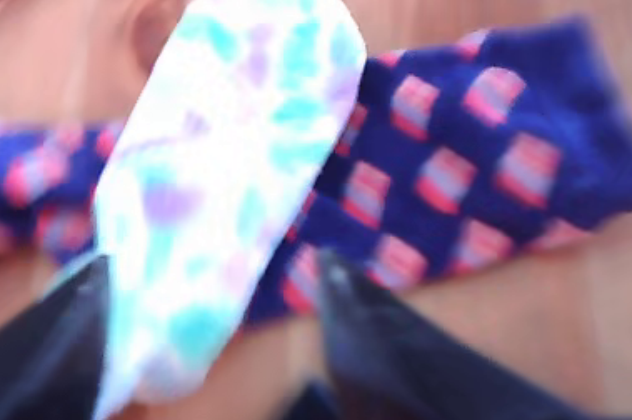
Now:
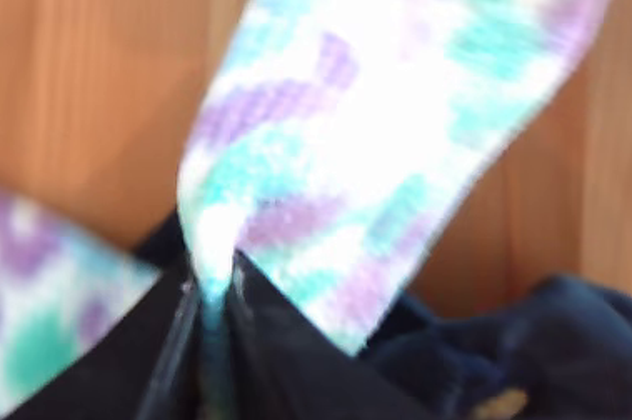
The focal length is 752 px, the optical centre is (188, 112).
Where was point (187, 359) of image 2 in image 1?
on the gripper
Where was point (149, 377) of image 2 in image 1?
on the gripper
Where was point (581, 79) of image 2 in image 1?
out of view
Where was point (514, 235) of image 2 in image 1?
out of view
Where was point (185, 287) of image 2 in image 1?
on the gripper
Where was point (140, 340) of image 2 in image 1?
on the gripper
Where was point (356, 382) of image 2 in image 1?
on the gripper
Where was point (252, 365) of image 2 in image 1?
on the gripper
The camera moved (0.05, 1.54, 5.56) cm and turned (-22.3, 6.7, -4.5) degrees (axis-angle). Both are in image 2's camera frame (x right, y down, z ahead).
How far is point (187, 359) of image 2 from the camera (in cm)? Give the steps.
Match in image 1: it moves with the camera, so can't triangulate
Depth ≈ 10.5 cm
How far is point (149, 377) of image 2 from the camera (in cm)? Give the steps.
Match in image 1: it moves with the camera, so can't triangulate
Depth ≈ 8.8 cm
